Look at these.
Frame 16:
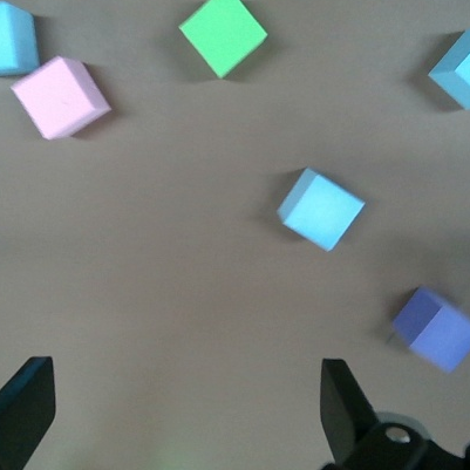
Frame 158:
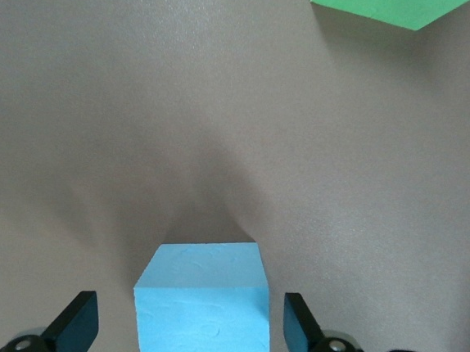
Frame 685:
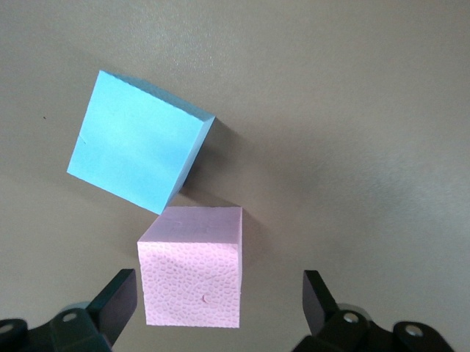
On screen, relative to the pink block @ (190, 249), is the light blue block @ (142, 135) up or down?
up

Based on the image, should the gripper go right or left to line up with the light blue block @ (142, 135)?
left

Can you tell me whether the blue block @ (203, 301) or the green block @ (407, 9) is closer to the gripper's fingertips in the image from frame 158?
blue block

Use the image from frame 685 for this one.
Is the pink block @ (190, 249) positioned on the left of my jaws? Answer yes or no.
Yes

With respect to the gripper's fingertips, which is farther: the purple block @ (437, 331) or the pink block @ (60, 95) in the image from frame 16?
purple block

